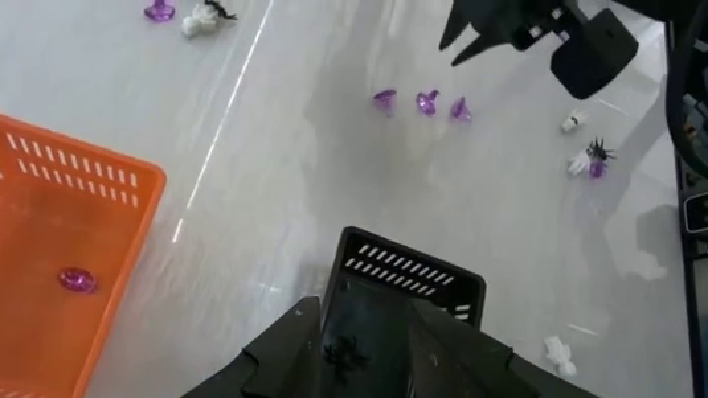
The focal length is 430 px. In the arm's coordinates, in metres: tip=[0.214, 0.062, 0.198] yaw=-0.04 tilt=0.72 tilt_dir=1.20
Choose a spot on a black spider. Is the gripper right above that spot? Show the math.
Black spider: at (342, 356)
Spot straight below the gripper: (261, 361)
Offset right in the picture ≈ 0.058 m
Offset up in the picture ≈ 0.004 m
Picture right, in the arm's axes = (cos(yaw), sin(yaw)) = (cos(-0.04), sin(-0.04)) = (0.999, -0.040)
Picture up, in the arm's axes = (-sin(yaw), cos(yaw)) = (0.040, 0.999)
Move = offset right · picture right + offset up · picture up = 0.058 · (0.999, -0.040) + 0.004 · (0.040, 0.999) = (0.058, 0.002) m
Goal = tip + move = (0.214, 0.062) + (0.058, 0.002) = (0.272, 0.064) m
Length of the move = √(0.058² + 0.002²) = 0.058 m
Lined up (within 0.02 m)? 0.058 ≥ 0.02, so no
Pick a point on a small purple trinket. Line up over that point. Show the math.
Small purple trinket: at (77, 279)
Spot straight below the gripper: (261, 361)
Offset right in the picture ≈ -0.122 m
Offset up in the picture ≈ 0.048 m
Picture right, in the arm's axes = (cos(yaw), sin(yaw)) = (cos(-0.04), sin(-0.04)) = (0.999, -0.040)
Picture up, in the arm's axes = (-sin(yaw), cos(yaw)) = (0.040, 0.999)
Move = offset right · picture right + offset up · picture up = -0.122 · (0.999, -0.040) + 0.048 · (0.040, 0.999) = (-0.120, 0.053) m
Goal = tip + move = (0.214, 0.062) + (-0.120, 0.053) = (0.094, 0.115) m
Length of the move = √((-0.120)² + 0.053²) = 0.131 m
Lined up to begin with (within 0.02 m)? 0.131 ≥ 0.02, so no
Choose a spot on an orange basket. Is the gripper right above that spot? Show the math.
Orange basket: at (27, 204)
Spot straight below the gripper: (261, 361)
Offset right in the picture ≈ -0.160 m
Offset up in the picture ≈ 0.096 m
Picture right, in the arm's axes = (cos(yaw), sin(yaw)) = (cos(-0.04), sin(-0.04)) = (0.999, -0.040)
Picture up, in the arm's axes = (-sin(yaw), cos(yaw)) = (0.040, 0.999)
Move = offset right · picture right + offset up · picture up = -0.160 · (0.999, -0.040) + 0.096 · (0.040, 0.999) = (-0.156, 0.102) m
Goal = tip + move = (0.214, 0.062) + (-0.156, 0.102) = (0.058, 0.164) m
Length of the move = √((-0.156)² + 0.102²) = 0.186 m
Lined up (within 0.02 m)? 0.186 ≥ 0.02, so no
